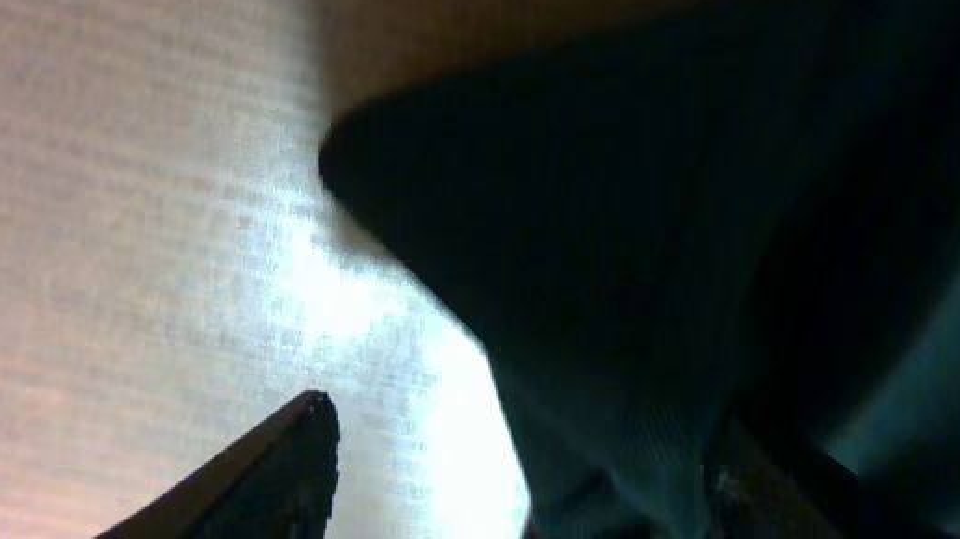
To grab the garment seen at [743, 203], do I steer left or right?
right

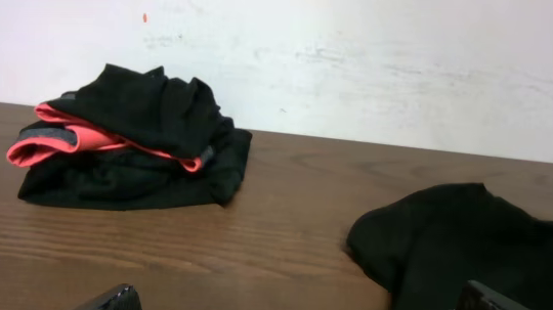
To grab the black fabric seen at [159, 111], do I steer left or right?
left

